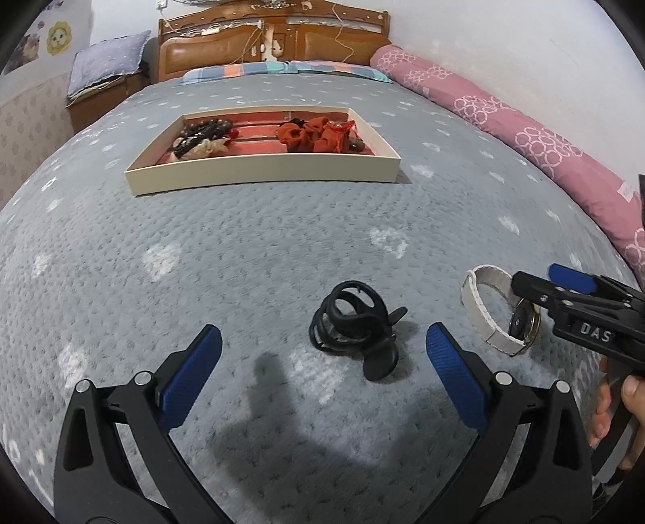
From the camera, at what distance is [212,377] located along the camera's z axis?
123 mm

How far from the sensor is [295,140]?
278 millimetres

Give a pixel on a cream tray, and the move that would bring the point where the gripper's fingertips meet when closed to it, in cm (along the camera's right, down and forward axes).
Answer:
(262, 171), offset (-6.4, -12.7, 12.2)

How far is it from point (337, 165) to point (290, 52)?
68.75 inches

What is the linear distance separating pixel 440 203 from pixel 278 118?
33.1cm

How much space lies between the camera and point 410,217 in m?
0.248

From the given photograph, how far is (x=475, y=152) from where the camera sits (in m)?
0.455

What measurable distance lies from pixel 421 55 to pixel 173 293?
73.39 inches

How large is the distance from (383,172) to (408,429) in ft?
0.856

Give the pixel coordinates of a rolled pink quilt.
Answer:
(524, 132)

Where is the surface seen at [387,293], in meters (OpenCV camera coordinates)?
(0.048, 0.027, 0.178)

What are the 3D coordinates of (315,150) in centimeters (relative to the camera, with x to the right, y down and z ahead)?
(-0.9, -13.4, 29.7)

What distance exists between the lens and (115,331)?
127 millimetres

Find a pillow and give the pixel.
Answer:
(107, 60)

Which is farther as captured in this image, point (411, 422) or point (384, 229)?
point (384, 229)

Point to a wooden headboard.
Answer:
(273, 44)

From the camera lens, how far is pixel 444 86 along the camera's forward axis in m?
0.900

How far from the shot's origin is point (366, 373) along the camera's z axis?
0.426 ft

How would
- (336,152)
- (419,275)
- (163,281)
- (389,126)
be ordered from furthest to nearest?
(389,126) > (336,152) > (419,275) > (163,281)

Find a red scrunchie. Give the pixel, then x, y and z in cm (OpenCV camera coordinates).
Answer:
(313, 135), at (-1.2, -16.6, 31.3)

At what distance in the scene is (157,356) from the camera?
12.4 cm

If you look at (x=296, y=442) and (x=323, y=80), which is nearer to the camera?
(x=296, y=442)
